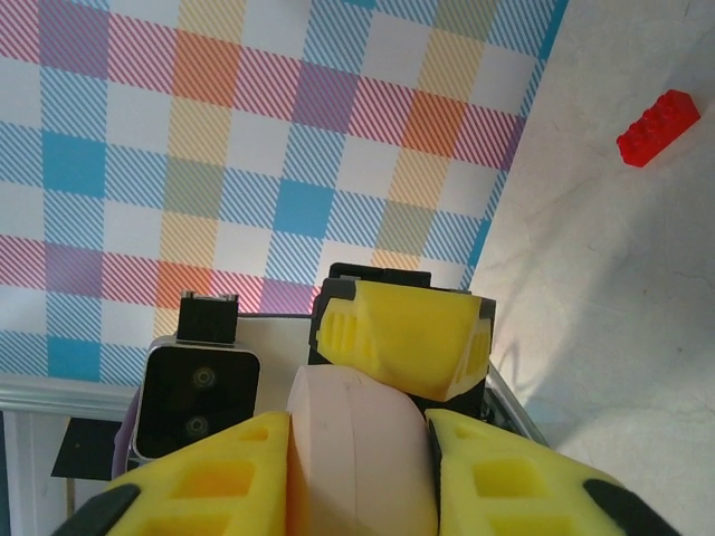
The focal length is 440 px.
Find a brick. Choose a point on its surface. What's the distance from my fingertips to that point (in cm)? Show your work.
Where the fingertips would meet: pixel (359, 435), depth ≈ 9.3 cm
Brick: pixel (659, 128), depth ≈ 38.5 cm
Forward = object depth - fingertip depth = 38.5 - 9.3 = 29.2 cm
Right of the fingertips ≈ 27.0 cm
Down from the fingertips ≈ -16.0 cm
Distance = sqrt(forward^2 + right^2 + down^2) = sqrt(29.2^2 + 27.0^2 + (-16.0)^2) = 42.9 cm
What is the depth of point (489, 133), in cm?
70.5
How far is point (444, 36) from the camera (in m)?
0.644
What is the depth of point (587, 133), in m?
0.507
